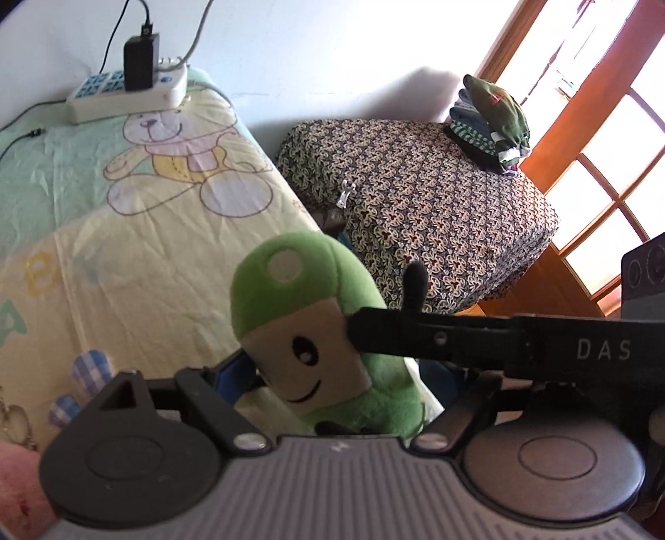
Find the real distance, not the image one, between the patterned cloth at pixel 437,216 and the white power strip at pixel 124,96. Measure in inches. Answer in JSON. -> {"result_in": 21.2}
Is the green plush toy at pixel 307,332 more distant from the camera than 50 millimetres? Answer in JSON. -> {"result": true}
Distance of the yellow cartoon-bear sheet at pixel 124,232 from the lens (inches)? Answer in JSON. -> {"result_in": 7.9}
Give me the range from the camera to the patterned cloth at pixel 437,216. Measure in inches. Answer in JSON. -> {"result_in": 21.9}
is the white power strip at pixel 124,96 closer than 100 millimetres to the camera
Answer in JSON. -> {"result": false}
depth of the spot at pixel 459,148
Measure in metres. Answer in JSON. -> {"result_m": 0.768}
